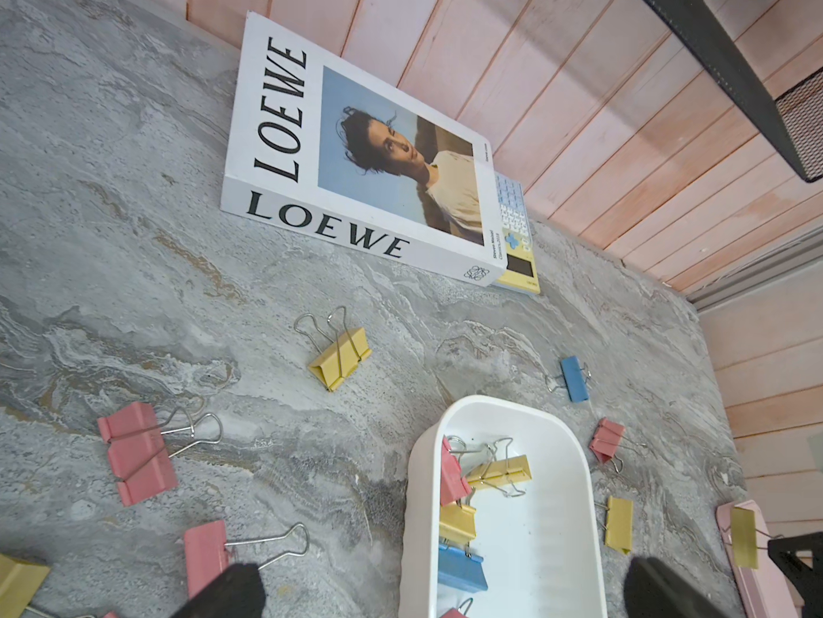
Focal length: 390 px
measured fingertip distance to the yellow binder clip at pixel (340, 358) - 22 centimeters
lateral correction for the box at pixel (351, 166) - left
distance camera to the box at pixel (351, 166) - 34 centimeters
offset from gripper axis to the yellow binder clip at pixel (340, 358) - 8 centimeters left, 5 centimeters down
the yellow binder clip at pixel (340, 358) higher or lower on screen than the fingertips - higher
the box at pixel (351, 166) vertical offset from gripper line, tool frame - 7 centimeters up
